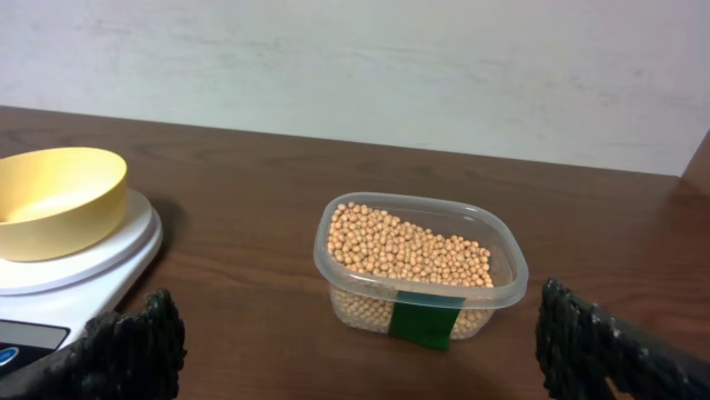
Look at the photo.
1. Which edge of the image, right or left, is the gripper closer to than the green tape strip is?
left
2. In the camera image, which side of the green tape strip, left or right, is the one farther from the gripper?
right
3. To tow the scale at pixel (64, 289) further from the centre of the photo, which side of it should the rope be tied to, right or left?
left
